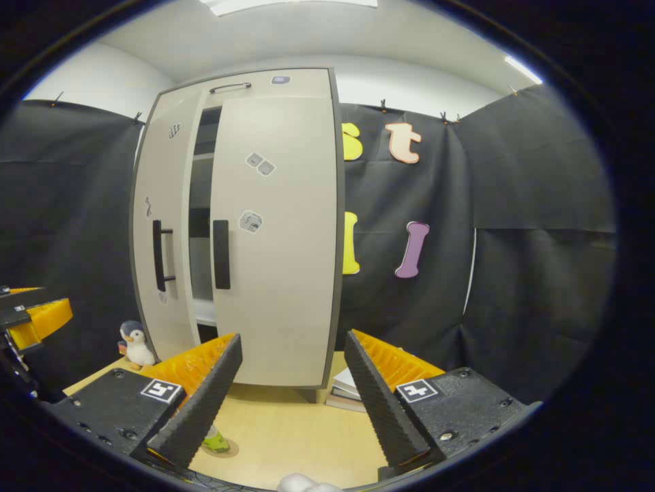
| point (456, 283) vs point (256, 136) nearer | Point (256, 136) |
| point (379, 293) depth estimate | 102 cm |
| closer to viewer point (447, 238) vs point (315, 115) | Point (315, 115) |
| deeper of point (127, 176) and point (391, 371) | Point (127, 176) |
| point (379, 293) / point (256, 136) distance | 91 cm |
| 3D dist point (127, 176) to point (456, 283) | 202 cm |
| spatial distance point (391, 371) to point (447, 238) | 109 cm |
